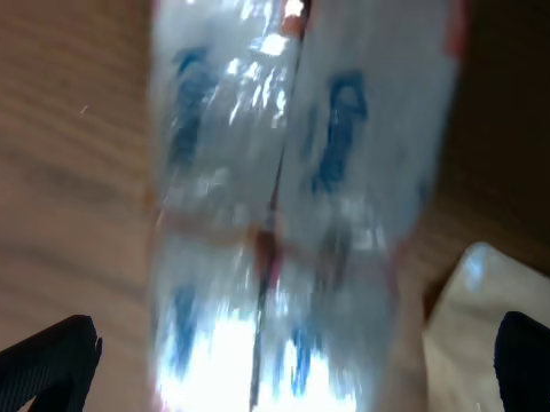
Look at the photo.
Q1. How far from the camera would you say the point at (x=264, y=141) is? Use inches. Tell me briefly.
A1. From the lens, the point at (x=264, y=141) is about 5.5 in away.

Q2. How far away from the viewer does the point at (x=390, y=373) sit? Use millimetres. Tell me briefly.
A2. From the lens, the point at (x=390, y=373) is about 164 mm away.

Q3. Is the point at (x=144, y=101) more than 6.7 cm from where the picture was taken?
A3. yes

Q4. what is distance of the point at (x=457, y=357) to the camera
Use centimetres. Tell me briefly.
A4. Measured from the camera, the point at (x=457, y=357) is 15.8 cm away.

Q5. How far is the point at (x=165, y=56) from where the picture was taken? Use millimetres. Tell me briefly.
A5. In this image, the depth of the point at (x=165, y=56) is roughly 136 mm.

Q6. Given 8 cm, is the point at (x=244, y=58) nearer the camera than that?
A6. no

